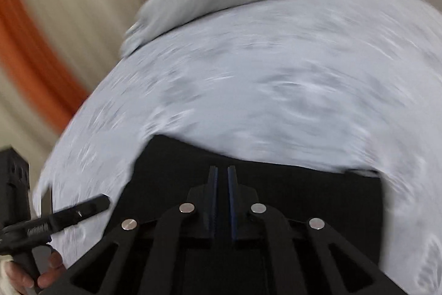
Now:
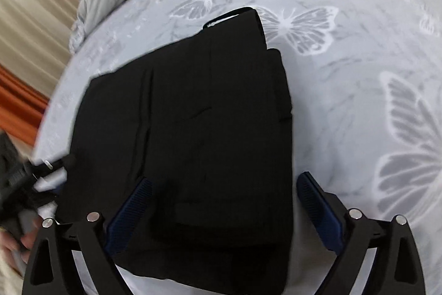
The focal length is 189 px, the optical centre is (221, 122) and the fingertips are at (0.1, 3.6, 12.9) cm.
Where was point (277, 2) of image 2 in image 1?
[385, 135]
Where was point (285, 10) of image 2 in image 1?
[389, 150]
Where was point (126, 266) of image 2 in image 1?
out of view
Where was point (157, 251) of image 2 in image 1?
out of view
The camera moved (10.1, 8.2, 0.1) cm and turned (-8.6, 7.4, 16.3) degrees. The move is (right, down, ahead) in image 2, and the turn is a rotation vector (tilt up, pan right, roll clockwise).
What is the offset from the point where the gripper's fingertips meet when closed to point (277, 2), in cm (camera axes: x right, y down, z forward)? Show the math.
In image 1: (385, 135)
Lens distortion: too large to triangulate
Depth by eye ≈ 18.8 cm
Right of the camera ≈ 6.7 cm
Down from the camera ≈ -14.5 cm
Offset = (right, down, depth) - fingertips = (6.7, -14.5, 18.8) - (0.1, 3.6, 12.9) = (6.6, -18.1, 5.9) cm
Between the fingers? no
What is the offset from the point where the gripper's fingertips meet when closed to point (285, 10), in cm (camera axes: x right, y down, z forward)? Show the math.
In image 1: (389, 150)
Lens distortion: too large to triangulate
Depth by eye ≈ 17.6 cm
Right of the camera ≈ 7.1 cm
Down from the camera ≈ -12.5 cm
Offset = (right, down, depth) - fingertips = (7.1, -12.5, 17.6) - (0.1, 3.6, 12.9) = (7.0, -16.1, 4.7) cm
Between the fingers? no
